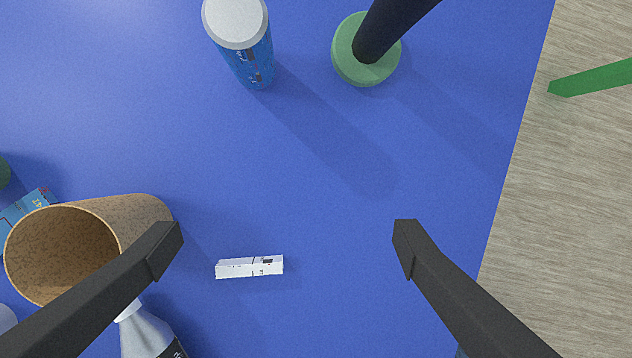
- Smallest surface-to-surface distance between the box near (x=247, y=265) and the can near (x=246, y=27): 22.1cm
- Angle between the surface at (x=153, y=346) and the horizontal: 43 degrees
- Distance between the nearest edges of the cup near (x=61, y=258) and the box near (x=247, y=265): 6.8cm
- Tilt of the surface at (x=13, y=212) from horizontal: 0 degrees
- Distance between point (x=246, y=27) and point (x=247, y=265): 26.3cm
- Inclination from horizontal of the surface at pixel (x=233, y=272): 0 degrees
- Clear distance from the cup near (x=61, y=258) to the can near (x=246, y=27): 17.7cm
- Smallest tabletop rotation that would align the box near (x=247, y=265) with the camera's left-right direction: 2 degrees
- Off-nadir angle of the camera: 7 degrees
